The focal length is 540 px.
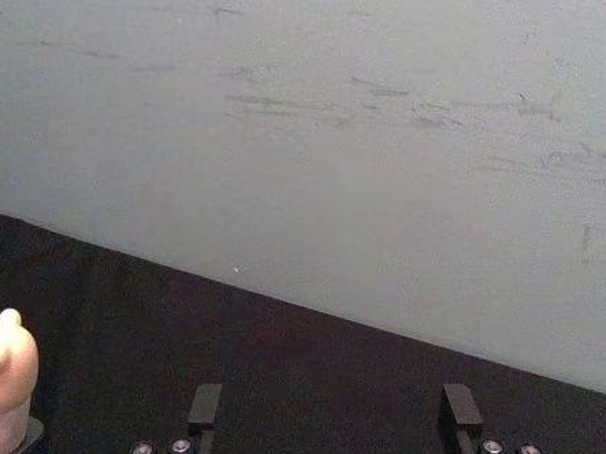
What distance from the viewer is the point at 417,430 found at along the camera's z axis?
324mm

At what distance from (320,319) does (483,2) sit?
24.5 centimetres

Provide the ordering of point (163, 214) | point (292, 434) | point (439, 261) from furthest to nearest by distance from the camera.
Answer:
point (163, 214) > point (439, 261) > point (292, 434)

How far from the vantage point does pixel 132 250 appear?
0.505 m

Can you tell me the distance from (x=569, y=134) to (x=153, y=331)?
1.009ft

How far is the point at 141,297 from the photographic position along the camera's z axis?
1.410ft

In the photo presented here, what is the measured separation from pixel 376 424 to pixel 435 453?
0.123 ft

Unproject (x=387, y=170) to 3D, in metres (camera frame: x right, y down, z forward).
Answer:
(0.059, -0.040, 0.376)

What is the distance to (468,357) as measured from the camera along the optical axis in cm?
38.3

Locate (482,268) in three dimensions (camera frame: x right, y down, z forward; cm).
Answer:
(12.5, 2.9, 37.5)

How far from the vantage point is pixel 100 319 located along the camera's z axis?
0.401m

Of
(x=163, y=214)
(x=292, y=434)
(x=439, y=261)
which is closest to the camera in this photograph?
(x=292, y=434)

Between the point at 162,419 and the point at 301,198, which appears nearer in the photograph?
the point at 162,419

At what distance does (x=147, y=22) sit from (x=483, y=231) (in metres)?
0.292

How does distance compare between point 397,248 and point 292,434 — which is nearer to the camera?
point 292,434

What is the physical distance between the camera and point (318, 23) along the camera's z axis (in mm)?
358

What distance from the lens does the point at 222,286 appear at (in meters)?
0.451

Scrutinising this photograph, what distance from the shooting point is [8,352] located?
5.15 inches

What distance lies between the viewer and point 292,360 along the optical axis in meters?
0.372

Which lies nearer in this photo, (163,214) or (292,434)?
(292,434)

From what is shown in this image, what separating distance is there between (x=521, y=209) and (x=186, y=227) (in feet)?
0.890

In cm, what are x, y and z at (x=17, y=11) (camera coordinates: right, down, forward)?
(-24.1, -18.2, 45.4)

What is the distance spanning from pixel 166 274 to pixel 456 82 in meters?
0.281
